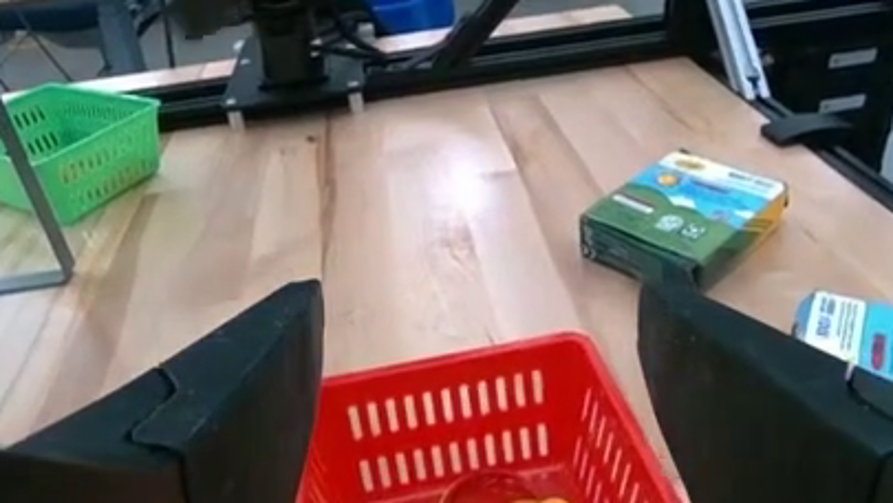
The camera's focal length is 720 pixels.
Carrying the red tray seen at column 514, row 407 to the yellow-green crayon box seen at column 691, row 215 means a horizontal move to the right in the frame.
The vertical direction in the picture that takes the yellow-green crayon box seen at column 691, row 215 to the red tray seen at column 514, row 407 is down.
